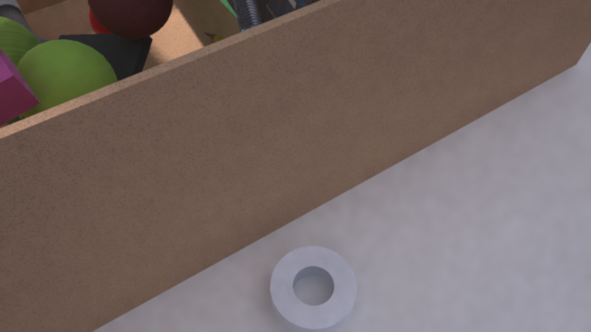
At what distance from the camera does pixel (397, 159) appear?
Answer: 18.7 inches
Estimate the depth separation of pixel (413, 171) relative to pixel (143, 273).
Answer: 4.3 inches
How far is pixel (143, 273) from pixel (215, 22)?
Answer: 13.0 inches
